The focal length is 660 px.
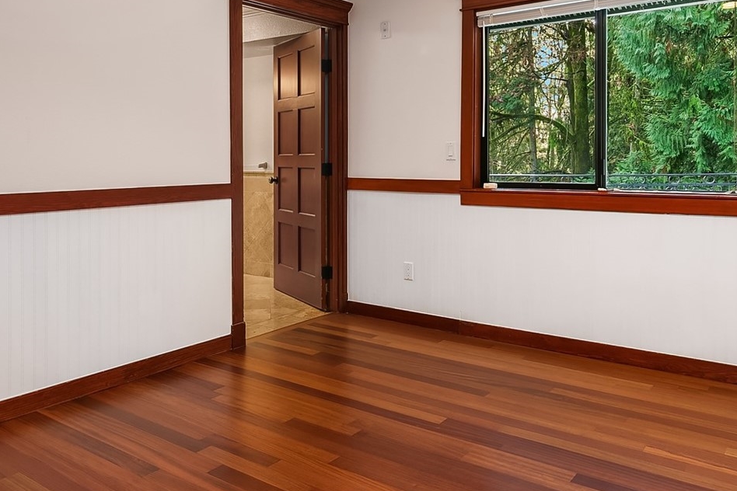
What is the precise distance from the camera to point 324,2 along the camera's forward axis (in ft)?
15.0

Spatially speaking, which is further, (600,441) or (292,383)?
(292,383)

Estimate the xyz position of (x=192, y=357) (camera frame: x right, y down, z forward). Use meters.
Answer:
(-1.02, 0.64, 3.95)

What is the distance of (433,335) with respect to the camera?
4.47 metres

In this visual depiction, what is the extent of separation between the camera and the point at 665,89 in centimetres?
362

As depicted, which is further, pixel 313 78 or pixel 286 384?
pixel 313 78

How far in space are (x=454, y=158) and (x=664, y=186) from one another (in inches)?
52.5

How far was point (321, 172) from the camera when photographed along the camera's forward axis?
16.2 feet

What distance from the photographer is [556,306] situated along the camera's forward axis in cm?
406

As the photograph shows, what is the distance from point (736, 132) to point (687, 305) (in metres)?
0.97

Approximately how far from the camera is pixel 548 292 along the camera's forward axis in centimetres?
409

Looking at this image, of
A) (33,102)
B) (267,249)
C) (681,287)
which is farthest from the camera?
(267,249)

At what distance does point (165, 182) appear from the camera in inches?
146

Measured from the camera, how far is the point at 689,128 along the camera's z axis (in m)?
3.57

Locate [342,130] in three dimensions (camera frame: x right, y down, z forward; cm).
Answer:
(-19, -88, 492)

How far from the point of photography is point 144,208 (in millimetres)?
3623

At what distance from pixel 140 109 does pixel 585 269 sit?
2.71 m

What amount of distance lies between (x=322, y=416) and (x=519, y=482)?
97cm

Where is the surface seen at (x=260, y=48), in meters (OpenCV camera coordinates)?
(-1.07, -1.97, 6.36)

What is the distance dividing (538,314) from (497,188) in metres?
0.84

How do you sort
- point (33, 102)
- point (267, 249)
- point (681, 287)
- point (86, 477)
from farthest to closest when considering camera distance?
point (267, 249)
point (681, 287)
point (33, 102)
point (86, 477)

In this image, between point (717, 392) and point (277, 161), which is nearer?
point (717, 392)

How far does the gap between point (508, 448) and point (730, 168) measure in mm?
1996
